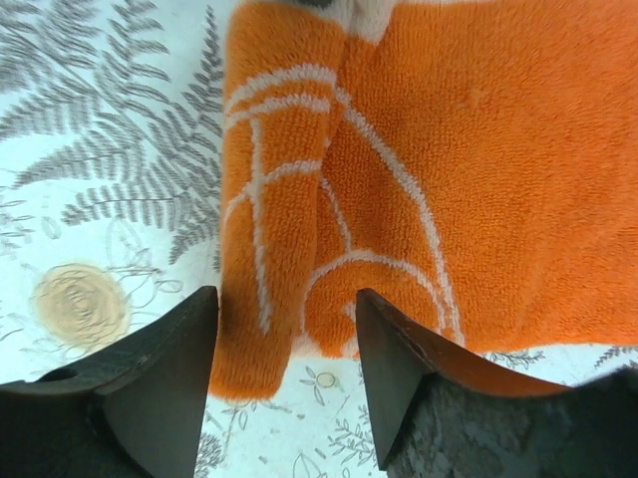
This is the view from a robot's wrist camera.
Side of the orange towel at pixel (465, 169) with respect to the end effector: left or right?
right

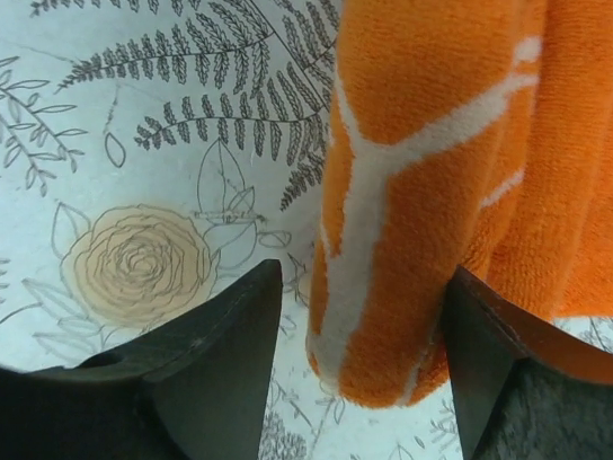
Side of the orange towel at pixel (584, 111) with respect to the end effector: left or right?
right

